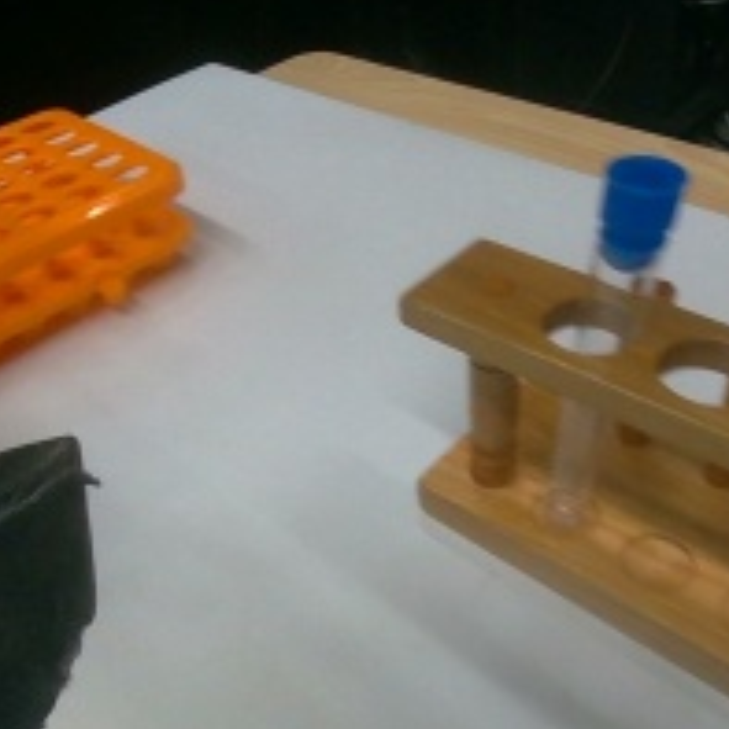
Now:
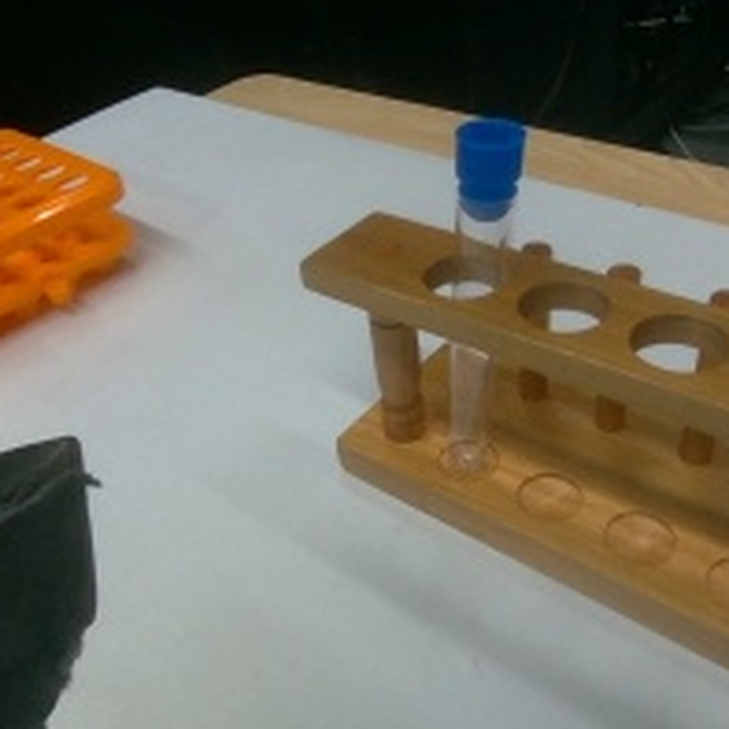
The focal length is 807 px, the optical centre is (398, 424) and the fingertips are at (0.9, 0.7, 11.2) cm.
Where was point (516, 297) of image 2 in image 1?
[653, 357]
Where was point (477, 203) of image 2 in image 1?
[621, 251]
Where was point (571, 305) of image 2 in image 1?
[709, 364]
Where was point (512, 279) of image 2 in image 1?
[647, 333]
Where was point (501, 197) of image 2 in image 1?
[648, 248]
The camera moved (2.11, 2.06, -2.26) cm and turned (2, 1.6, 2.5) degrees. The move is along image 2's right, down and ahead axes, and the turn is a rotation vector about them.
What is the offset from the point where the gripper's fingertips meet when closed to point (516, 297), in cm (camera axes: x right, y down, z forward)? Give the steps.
Match in image 1: (653, 357)
Lens distortion: small
Without the rotation = (653, 357) rotated by (-2, -1.6, -2.5) degrees = (625, 375)
Parallax in x = 625 - 516 = 109 px
Pixels from centre = 625 - 398 = 227 px
Depth = (focal length * move right - pixels from centre * move ahead) / parallax = (807 * 2.11 - 227 * (-2.26)) / 109 = (1702.77 - (-513.02)) / 109 = 2215.79 / 109 = 20.3 cm
Right of the camera = (x - centre x) * depth / focal length = (516 - 398) * 20.3 / 807 = 3.0 cm
Down from the camera = (y - centre y) * depth / focal length = (297 - 424) * 20.3 / 807 = -3.2 cm
Offset = (right, down, depth) - fingertips = (3.0, -3.2, 20.3) - (0.9, 0.7, 11.2) = (2.1, -3.9, 9.1) cm
Between the fingers? no
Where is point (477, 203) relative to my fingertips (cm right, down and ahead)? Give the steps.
Match in image 1: (621, 251)
Lens distortion: small
Without the rotation = (621, 251) rotated by (-2, -1.6, -2.5) degrees = (588, 272)
Parallax in x = 588 - 477 = 111 px
Pixels from centre = 588 - 398 = 190 px
Depth = (focal length * move right - pixels from centre * move ahead) / parallax = (807 * 2.11 - 190 * (-2.26)) / 111 = (1702.77 - (-429.4)) / 111 = 2132.17 / 111 = 19.2 cm
Right of the camera = (x - centre x) * depth / focal length = (477 - 398) * 19.2 / 807 = 1.9 cm
Down from the camera = (y - centre y) * depth / focal length = (203 - 424) * 19.2 / 807 = -5.3 cm
Offset = (right, down, depth) - fingertips = (1.9, -5.3, 19.2) - (0.9, 0.7, 11.2) = (1.0, -6.0, 8.0) cm
Between the fingers? no
